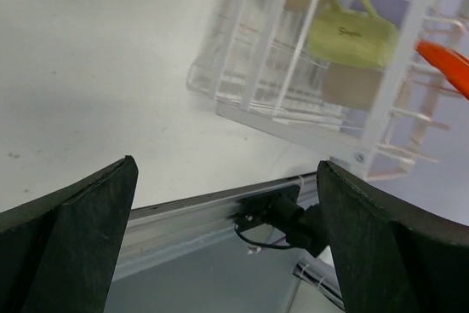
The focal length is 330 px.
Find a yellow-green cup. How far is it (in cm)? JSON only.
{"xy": [350, 38], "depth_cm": 46.4}
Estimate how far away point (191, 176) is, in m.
0.492
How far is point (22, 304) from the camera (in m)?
0.073
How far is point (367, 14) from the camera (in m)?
0.474
